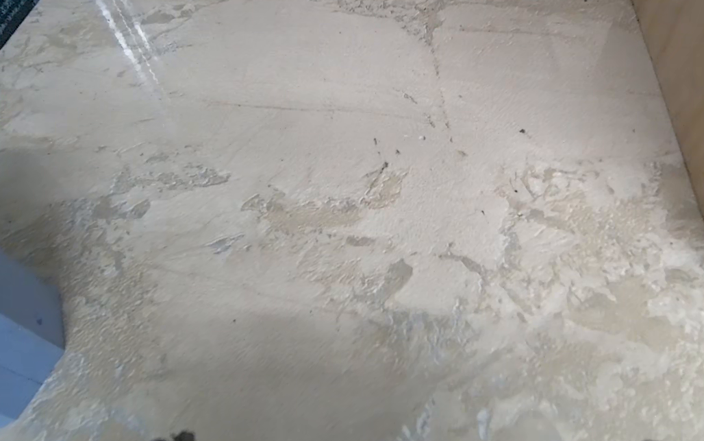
<question>Distance of the point at column 671, row 12 from the lens? Round it.</question>
<answer>roughly 0.21 meters</answer>
<question>So how far away from us is the point at column 293, row 238 in this picture? Round it.</question>
<answer>roughly 0.20 meters</answer>
<question>I need to know if the point at column 570, row 103 is closer than 0.1 meters to the camera. Write 1 for yes and 0 for no.</question>
<answer>0</answer>
<question>How far away does the point at column 81, row 339 sit from the point where this was shot? Round it.</question>
<answer>roughly 0.19 meters</answer>
<question>what is distance of the point at column 687, row 291 to the camera
Round it.</question>
<answer>roughly 0.16 meters</answer>
<question>Which of the point at column 643, row 212 or the point at column 151, row 3 is the shorter distance from the camera?</question>
<answer>the point at column 643, row 212</answer>
